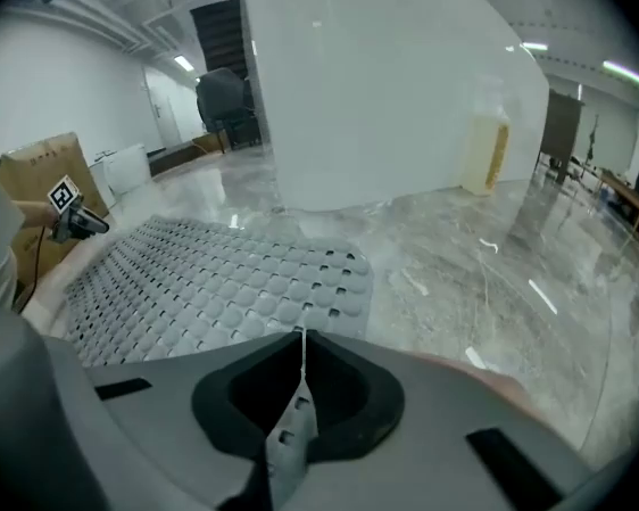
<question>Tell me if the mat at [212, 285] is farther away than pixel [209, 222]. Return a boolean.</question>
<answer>False</answer>
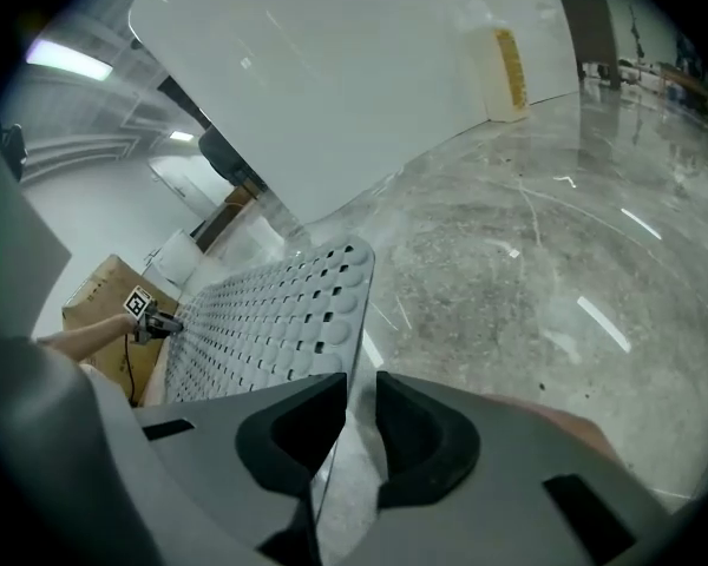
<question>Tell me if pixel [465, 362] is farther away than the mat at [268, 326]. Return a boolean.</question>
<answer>False</answer>
